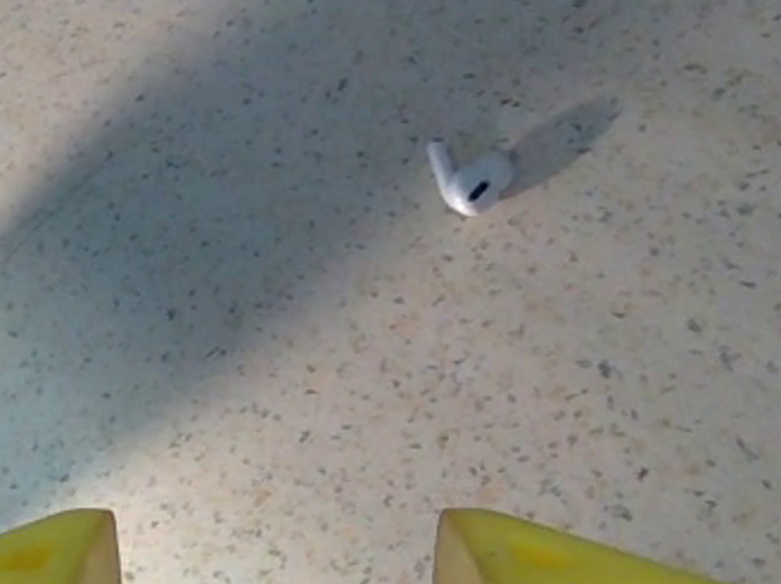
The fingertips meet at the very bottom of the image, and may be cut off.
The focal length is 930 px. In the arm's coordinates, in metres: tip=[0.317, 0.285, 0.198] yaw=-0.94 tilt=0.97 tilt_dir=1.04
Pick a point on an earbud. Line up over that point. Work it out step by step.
Earbud: pixel (473, 188)
Going straight down, the gripper lands at: (631, 581)
Offset right in the picture ≈ -0.027 m
Offset up in the picture ≈ 0.112 m
Picture right, in the arm's axes = (cos(yaw), sin(yaw)) = (cos(-0.94), sin(-0.94)) = (0.590, -0.808)
Picture up, in the arm's axes = (-sin(yaw), cos(yaw)) = (0.808, 0.590)
Move = offset right × picture right + offset up × picture up = -0.027 × (0.590, -0.808) + 0.112 × (0.808, 0.590) = (0.075, 0.088) m
Goal = tip + move = (0.317, 0.285) + (0.075, 0.088) = (0.392, 0.373) m
Distance to move = √(0.075² + 0.088²) = 0.116 m
Lined up to begin with (within 0.02 m)? 0.116 ≥ 0.02, so no
